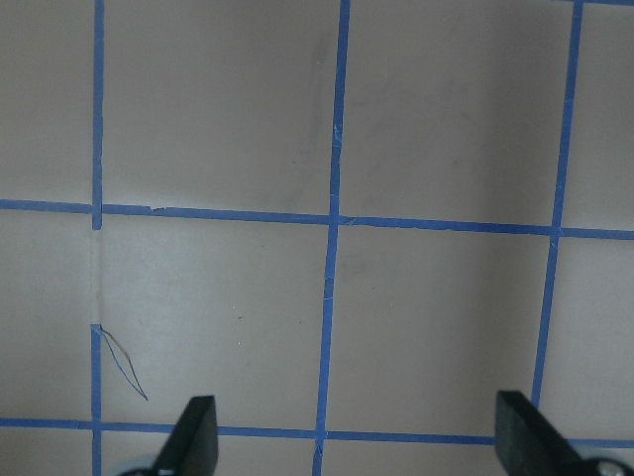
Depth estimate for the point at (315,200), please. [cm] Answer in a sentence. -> In this image, the depth of the point at (315,200) is roughly 48.3cm.
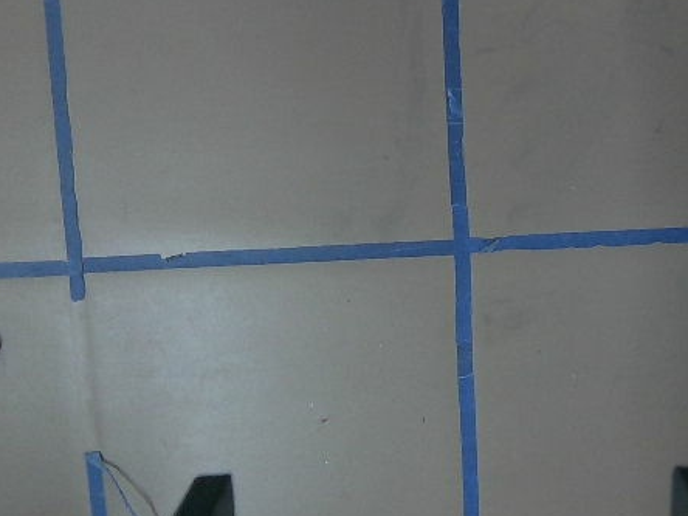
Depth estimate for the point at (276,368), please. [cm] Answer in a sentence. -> In this image, the depth of the point at (276,368) is roughly 47.4cm.
